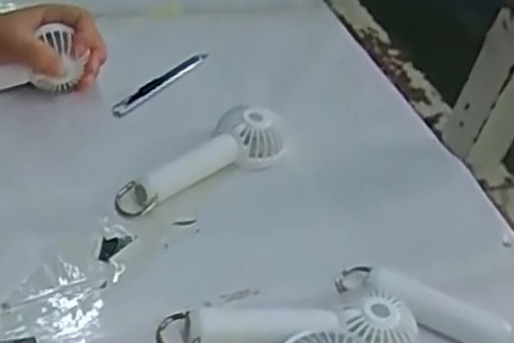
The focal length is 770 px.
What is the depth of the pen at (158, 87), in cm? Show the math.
Edge pixels: (112, 114), (203, 53)
True size parallel to the image plane ≈ 10.1 cm
Apparent size = √((203 - 112)² + (114 - 53)²) = 110 px
Distance = focal length · true size / apparent size = 770 · 10.1 / 110 = 70.7 cm
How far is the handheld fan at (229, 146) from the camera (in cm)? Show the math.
Edge pixels: (114, 198), (282, 132)
True size parallel to the image plane ≈ 14.3 cm
Apparent size = √((282 - 114)² + (198 - 132)²) = 180 px
Distance = focal length · true size / apparent size = 770 · 14.3 / 180 = 61.2 cm
